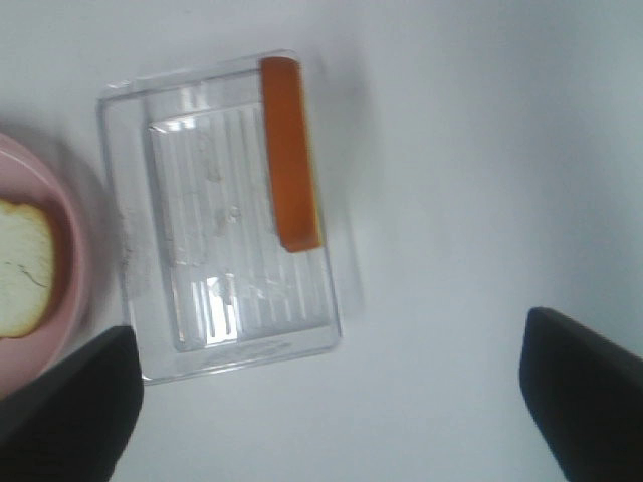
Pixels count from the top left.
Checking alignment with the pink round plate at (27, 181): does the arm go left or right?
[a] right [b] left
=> [b] left
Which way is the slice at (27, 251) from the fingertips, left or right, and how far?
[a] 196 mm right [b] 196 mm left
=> [b] 196 mm left
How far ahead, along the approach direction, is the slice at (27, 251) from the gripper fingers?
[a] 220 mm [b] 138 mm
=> [a] 220 mm
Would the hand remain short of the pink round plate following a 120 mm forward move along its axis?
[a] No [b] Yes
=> [b] Yes
